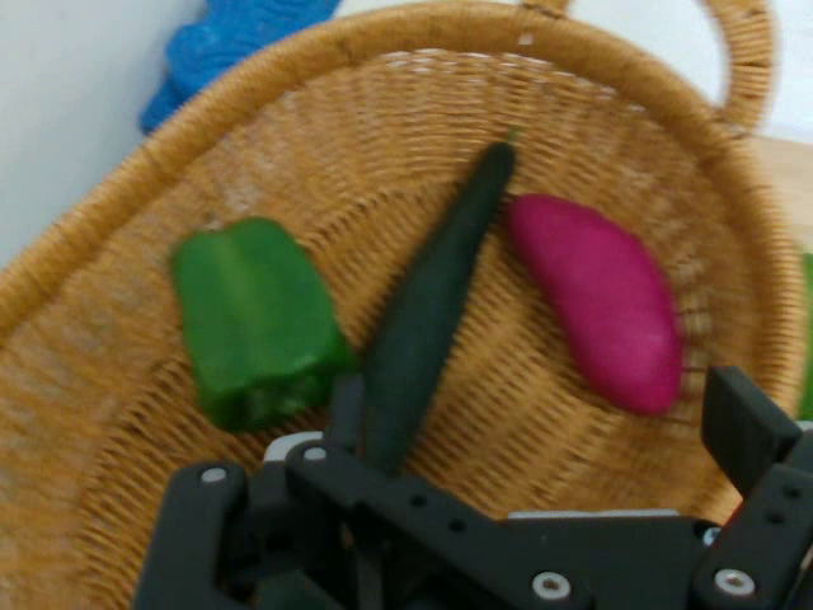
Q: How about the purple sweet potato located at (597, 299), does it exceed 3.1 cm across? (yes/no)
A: yes
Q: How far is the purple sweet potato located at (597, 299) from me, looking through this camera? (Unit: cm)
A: 30.2 cm
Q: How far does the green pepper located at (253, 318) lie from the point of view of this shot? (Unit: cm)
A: 29.0 cm
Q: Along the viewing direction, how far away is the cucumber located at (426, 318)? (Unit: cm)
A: 31.4 cm
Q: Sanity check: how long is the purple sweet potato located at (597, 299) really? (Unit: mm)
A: 101 mm
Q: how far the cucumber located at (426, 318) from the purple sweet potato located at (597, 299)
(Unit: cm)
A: 6.8 cm
